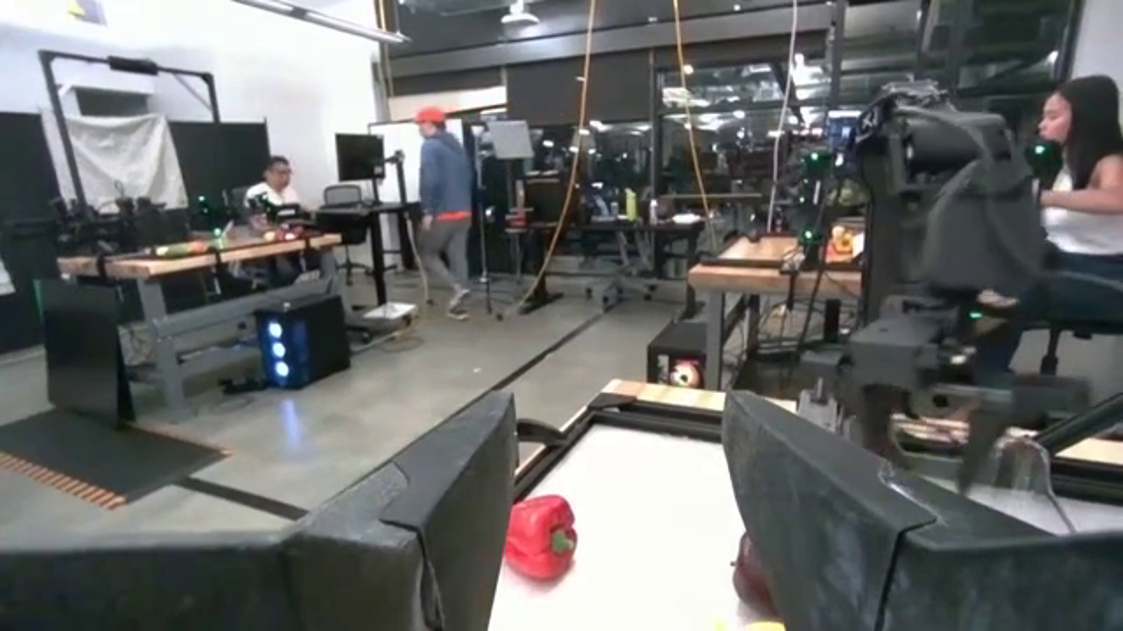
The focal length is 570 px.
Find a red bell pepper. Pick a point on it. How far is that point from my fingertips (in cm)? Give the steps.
Where the fingertips would meet: at (619, 420), depth ≈ 11.0 cm
Red bell pepper: at (539, 545), depth ≈ 51.8 cm
Ahead = object depth - fingertip depth = 51.8 - 11.0 = 40.8 cm
Right of the fingertips ≈ -3.5 cm
Down from the fingertips ≈ 18.7 cm
Total distance = √(ahead² + right² + down²) = √(40.8² + (-3.5)² + 18.7²) = 45.0 cm
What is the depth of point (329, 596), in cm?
4.0
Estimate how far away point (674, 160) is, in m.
4.45
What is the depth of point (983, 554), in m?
0.05
